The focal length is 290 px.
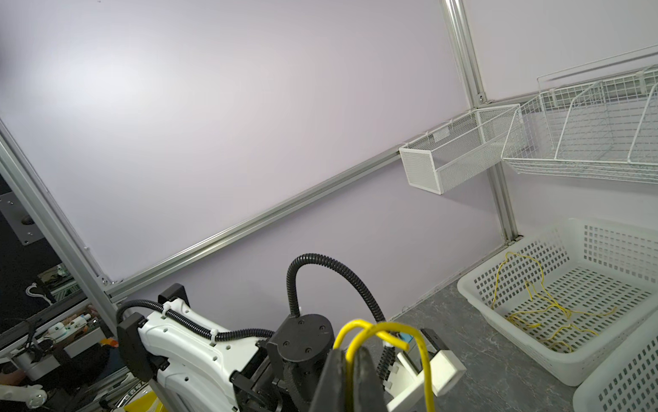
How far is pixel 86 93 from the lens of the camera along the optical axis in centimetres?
59.6

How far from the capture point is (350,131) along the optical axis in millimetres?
732

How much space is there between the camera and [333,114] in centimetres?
71.5

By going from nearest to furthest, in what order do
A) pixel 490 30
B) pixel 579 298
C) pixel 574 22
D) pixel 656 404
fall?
pixel 656 404
pixel 574 22
pixel 579 298
pixel 490 30

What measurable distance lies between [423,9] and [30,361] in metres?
1.20

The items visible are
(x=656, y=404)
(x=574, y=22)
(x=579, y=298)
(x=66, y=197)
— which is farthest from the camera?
(x=66, y=197)

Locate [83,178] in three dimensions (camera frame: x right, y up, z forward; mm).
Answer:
(-501, 52, 618)

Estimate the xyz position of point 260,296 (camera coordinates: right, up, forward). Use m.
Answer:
(-0.171, -0.215, 0.743)

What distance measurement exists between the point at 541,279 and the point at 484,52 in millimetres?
551

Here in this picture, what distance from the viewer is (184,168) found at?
658mm

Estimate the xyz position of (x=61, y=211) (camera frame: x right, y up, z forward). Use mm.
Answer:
(-540, -10, 617)

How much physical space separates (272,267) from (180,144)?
339 millimetres

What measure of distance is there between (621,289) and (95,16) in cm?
116.1

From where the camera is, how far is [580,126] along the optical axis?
0.57 meters

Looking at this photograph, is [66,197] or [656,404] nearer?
[656,404]

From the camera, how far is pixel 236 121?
667 mm

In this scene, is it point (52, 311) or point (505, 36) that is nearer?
point (505, 36)

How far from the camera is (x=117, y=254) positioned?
656 millimetres

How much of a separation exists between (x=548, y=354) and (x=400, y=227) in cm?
44.3

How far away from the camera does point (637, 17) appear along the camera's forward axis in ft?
1.39

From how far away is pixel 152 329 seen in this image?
1.310 feet

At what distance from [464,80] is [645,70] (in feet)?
1.30

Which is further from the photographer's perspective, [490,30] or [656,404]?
[490,30]
